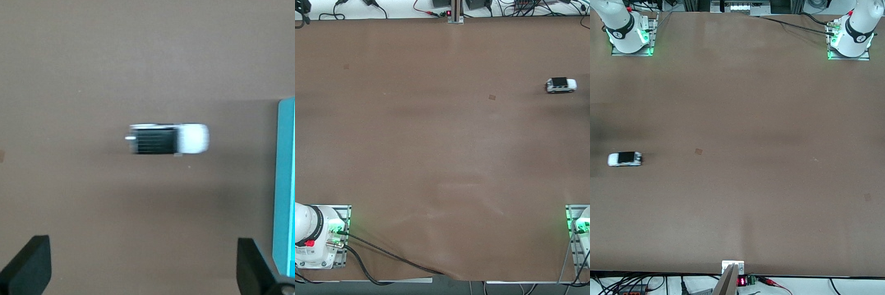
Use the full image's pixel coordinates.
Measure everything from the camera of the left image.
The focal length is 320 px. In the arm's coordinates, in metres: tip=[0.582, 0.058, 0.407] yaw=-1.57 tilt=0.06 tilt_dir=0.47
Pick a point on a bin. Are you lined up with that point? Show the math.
Bin: pixel (284, 178)
Spot straight below the gripper: (165, 148)
Offset right in the image ≈ 0.197 m
Offset up in the image ≈ -0.047 m
Image right, in the arm's axes = (cos(yaw), sin(yaw)) = (cos(-1.57), sin(-1.57)) = (0.001, -1.000)
Image up, in the arm's axes = (-sin(yaw), cos(yaw)) = (1.000, 0.001)
Move = offset right · image right + offset up · image up = 0.197 · (0.001, -1.000) + (-0.047) · (1.000, 0.001) = (-0.047, -0.197) m
Target = tip + move = (0.582, 0.058) + (-0.047, -0.197) = (0.535, -0.139) m
Distance to move = √((-0.047)² + (-0.197)²) = 0.203 m
Lined up (within 0.02 m)? 0.203 ≥ 0.02, so no
